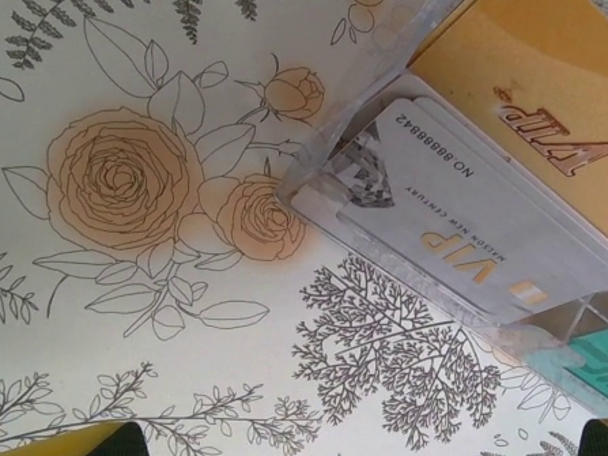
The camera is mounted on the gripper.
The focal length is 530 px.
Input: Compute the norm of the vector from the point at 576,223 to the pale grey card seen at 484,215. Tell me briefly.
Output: It comes to 24 mm.
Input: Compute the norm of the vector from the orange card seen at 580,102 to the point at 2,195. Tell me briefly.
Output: It comes to 145 mm.
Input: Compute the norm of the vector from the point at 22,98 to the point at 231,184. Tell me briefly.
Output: It comes to 58 mm.
